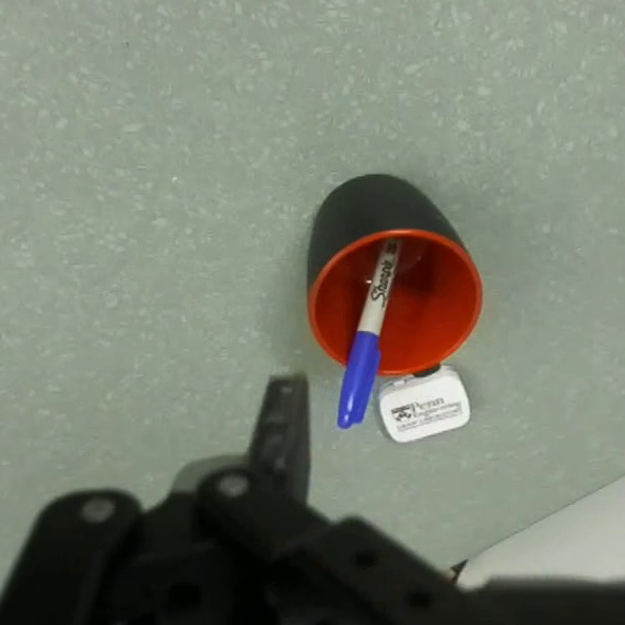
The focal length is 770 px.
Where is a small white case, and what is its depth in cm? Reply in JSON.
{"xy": [425, 405], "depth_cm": 52.8}
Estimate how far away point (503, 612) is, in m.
0.09
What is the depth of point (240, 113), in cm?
41.5
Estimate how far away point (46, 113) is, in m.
0.40
